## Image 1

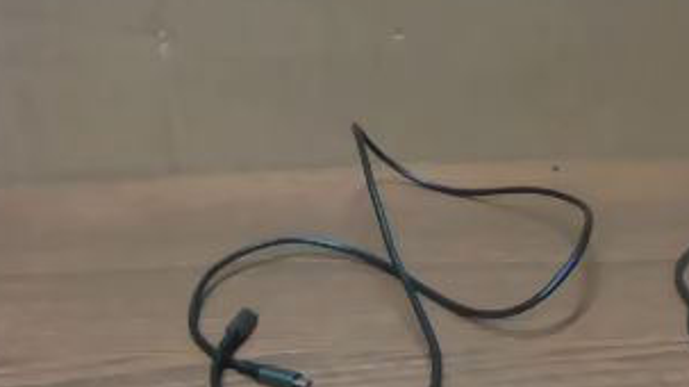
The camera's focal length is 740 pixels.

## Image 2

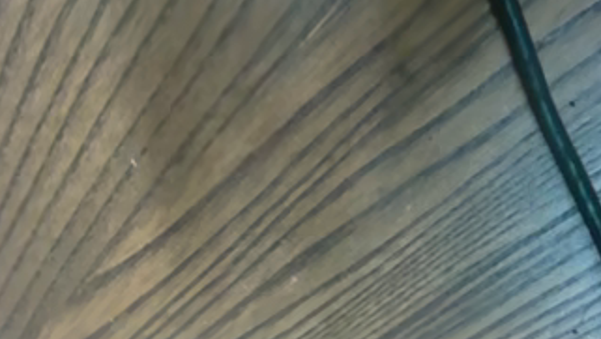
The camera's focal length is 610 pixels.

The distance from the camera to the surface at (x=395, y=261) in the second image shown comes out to 0.166 metres.
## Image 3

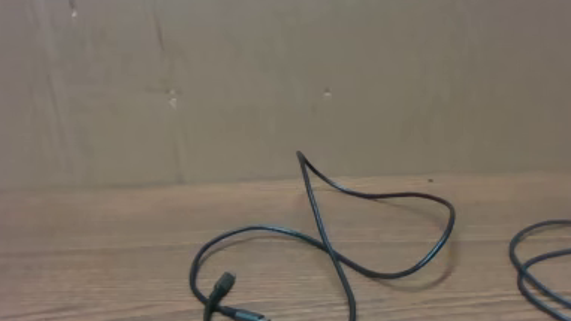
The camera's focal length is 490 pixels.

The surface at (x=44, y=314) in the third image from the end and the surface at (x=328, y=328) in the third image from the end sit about 0.179 metres from each other.
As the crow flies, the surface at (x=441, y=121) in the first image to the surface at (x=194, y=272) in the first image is 0.246 metres.
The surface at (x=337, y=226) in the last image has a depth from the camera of 0.513 metres.
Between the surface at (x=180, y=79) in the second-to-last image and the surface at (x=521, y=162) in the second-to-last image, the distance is 0.086 metres.
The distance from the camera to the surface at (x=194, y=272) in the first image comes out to 0.496 metres.
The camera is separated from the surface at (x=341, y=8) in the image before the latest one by 0.138 metres.
